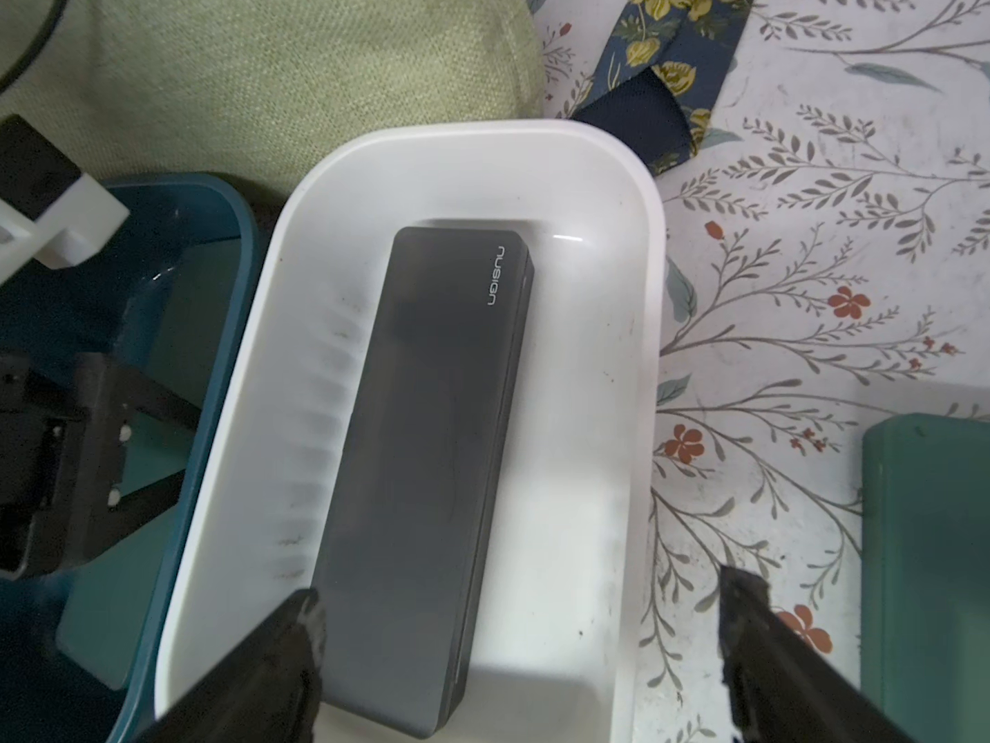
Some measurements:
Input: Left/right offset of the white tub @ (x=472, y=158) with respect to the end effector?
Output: Left by 2.2 centimetres.
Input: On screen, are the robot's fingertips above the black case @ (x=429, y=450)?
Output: No.
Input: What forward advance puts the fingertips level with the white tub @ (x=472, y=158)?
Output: 15.2 centimetres.
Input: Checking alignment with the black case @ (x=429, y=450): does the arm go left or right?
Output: Left.
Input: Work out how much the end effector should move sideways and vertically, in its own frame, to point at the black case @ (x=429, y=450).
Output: Left by 4.1 centimetres / down by 3.7 centimetres.
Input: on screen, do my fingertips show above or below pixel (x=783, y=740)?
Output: Above.
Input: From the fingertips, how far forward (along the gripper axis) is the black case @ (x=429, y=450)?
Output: 10.0 centimetres.
